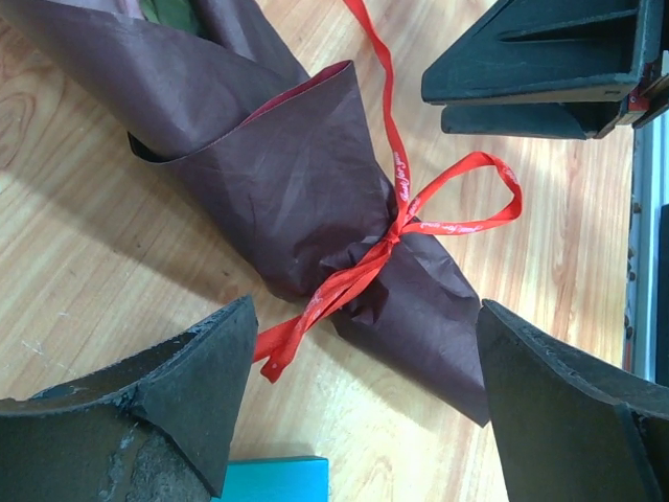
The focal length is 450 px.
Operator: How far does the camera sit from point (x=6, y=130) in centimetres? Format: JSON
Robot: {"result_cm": 17.3}
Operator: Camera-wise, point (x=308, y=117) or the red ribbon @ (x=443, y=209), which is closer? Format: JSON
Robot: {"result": "point (x=308, y=117)"}
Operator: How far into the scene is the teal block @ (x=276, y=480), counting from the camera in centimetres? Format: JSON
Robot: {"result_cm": 16.7}
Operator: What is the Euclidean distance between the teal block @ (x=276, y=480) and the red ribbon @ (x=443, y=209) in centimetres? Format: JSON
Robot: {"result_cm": 16.8}
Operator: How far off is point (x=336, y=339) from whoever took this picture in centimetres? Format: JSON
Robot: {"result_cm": 20.8}
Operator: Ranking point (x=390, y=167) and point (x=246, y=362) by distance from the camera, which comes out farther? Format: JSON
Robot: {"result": "point (x=390, y=167)"}
